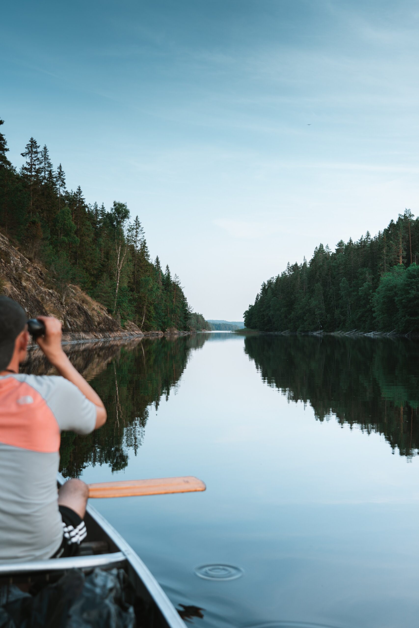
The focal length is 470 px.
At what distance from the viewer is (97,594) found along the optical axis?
2.35 metres

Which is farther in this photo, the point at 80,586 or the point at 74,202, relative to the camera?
the point at 74,202

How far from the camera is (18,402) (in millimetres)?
2379

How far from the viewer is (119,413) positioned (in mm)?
11320

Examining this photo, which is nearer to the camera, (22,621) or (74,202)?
(22,621)

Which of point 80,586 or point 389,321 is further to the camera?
point 389,321

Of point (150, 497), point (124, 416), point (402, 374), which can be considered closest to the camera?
point (150, 497)

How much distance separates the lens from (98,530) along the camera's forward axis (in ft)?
11.8

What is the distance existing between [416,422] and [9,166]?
59.7 metres

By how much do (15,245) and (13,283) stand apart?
9.64 meters

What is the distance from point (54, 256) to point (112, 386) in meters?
38.0

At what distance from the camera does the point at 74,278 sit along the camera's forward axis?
55750 millimetres

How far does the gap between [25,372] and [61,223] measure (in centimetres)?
4771

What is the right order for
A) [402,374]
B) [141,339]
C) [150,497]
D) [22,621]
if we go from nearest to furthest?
[22,621]
[150,497]
[402,374]
[141,339]

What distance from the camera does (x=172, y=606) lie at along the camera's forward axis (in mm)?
2424

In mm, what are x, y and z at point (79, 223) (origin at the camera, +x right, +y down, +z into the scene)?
(-18534, -12862, 67188)

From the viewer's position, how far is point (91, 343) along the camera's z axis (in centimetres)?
4562

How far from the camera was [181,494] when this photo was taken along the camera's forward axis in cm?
621

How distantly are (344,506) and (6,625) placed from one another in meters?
4.50

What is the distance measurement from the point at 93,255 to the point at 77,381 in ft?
216

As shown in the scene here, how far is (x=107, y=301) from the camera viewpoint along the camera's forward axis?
203 feet

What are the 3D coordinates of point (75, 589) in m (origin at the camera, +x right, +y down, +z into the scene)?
(-0.65, 1.34, 2.30)

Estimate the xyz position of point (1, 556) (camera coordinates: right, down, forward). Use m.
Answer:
(-1.12, 1.30, 2.54)
